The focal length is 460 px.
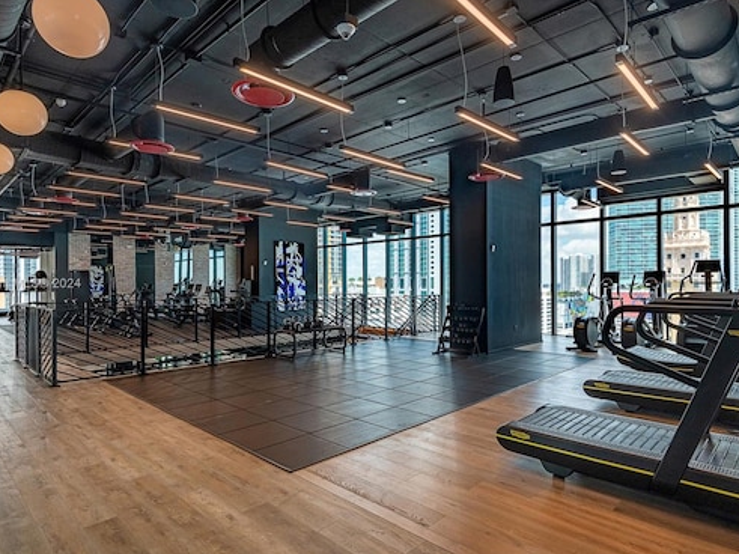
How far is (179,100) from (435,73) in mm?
3941

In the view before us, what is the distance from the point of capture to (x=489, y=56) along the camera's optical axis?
19.5ft

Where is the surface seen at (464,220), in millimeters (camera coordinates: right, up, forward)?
(1951, 1154, 9447)

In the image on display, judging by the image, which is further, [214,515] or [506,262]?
[506,262]

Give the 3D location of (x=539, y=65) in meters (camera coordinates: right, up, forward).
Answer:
(2.28, 2.83, 6.20)

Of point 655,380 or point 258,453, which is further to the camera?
point 655,380

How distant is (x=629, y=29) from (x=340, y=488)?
222 inches

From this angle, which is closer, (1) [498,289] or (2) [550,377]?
(2) [550,377]

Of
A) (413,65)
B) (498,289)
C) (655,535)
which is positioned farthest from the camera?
(498,289)

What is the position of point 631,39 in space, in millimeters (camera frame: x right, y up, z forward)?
(3141, 2839, 5543)

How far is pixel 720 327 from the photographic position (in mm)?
3910

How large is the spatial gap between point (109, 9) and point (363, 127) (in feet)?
15.1

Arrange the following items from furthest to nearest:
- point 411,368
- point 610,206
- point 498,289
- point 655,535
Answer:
1. point 610,206
2. point 498,289
3. point 411,368
4. point 655,535

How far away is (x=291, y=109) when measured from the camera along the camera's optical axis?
25.4ft

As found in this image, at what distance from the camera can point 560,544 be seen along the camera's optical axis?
7.94ft

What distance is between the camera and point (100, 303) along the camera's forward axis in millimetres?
14675

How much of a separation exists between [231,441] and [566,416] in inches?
112

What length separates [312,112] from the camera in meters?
7.86

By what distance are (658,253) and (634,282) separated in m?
0.88

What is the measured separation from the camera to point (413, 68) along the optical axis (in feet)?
20.6

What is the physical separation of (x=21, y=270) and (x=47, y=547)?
81.0 feet

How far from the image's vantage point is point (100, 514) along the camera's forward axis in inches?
109

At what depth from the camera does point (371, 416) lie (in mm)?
4812
